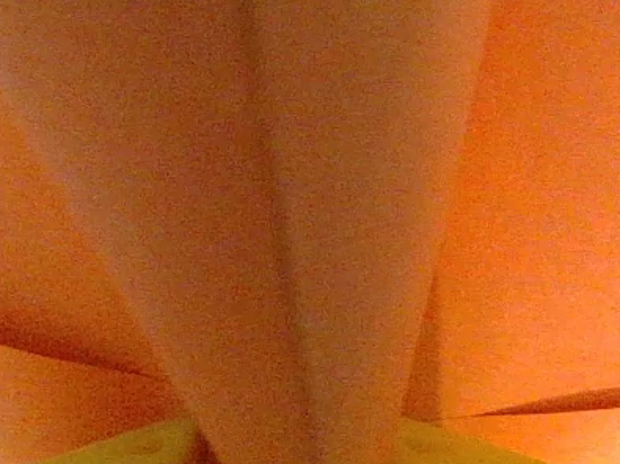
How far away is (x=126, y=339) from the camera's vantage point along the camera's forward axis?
0.083m

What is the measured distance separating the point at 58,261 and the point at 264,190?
32 millimetres

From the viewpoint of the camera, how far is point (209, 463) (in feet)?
0.277

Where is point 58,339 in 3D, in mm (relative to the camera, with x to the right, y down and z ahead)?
(-34, 15, 82)

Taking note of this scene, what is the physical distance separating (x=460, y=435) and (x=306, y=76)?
0.168 feet

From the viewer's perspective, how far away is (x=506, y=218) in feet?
0.269

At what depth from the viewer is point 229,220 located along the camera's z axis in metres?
0.070

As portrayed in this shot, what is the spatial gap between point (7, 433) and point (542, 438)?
77 millimetres

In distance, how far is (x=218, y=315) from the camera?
0.073m

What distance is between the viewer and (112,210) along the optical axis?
0.242ft

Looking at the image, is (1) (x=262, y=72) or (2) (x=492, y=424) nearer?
(1) (x=262, y=72)

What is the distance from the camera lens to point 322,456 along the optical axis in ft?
0.244

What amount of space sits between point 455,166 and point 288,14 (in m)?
0.030

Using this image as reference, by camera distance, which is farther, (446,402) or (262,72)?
(446,402)

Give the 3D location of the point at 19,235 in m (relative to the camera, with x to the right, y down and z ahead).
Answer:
(-0.038, 0.001, 0.079)

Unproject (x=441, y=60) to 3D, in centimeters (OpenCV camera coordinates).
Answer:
(1.5, -2.0, 7.3)

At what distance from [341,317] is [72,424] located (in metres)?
0.043

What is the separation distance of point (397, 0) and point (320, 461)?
5.4cm

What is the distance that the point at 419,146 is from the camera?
75 mm

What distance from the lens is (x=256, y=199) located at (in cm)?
6.9

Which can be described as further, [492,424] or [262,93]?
[492,424]
